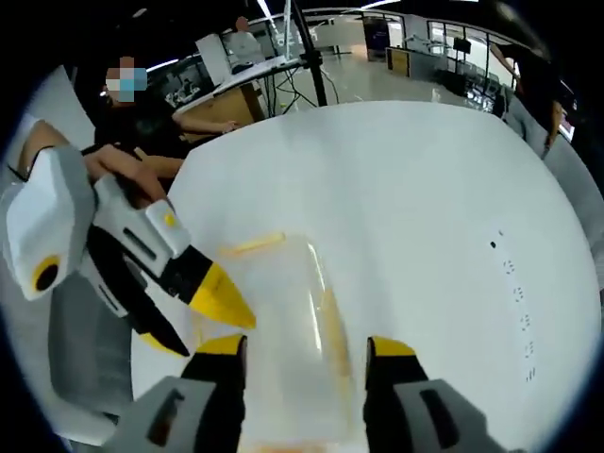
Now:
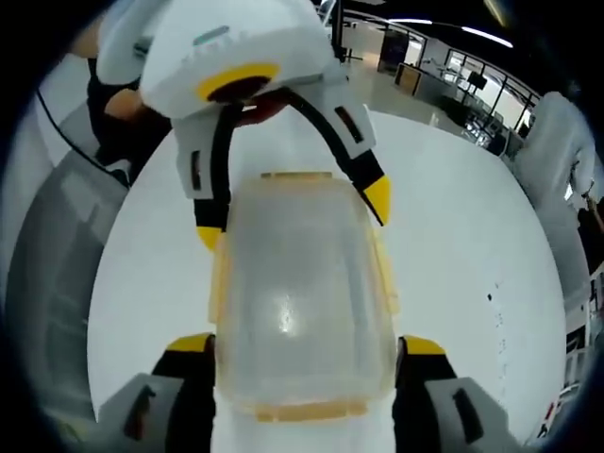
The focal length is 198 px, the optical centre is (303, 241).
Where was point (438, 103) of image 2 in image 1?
[434, 78]
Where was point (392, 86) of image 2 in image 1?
[386, 72]
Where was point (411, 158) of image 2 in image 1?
[396, 135]
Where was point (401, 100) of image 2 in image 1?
[399, 84]
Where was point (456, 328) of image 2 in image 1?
[458, 279]
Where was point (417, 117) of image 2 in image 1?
[418, 97]
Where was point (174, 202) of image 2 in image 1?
[199, 214]
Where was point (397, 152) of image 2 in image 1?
[382, 133]
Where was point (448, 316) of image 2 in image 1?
[447, 267]
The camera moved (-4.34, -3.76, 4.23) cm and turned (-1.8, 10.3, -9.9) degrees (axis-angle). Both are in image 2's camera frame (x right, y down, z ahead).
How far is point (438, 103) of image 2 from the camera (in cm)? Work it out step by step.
In image 1: (434, 78)
Lens distortion: too large to triangulate
Depth by eye ≈ 279.7 cm
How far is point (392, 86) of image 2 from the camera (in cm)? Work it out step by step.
In image 1: (386, 72)
Lens distortion: too large to triangulate
Depth by eye ≈ 319.3 cm
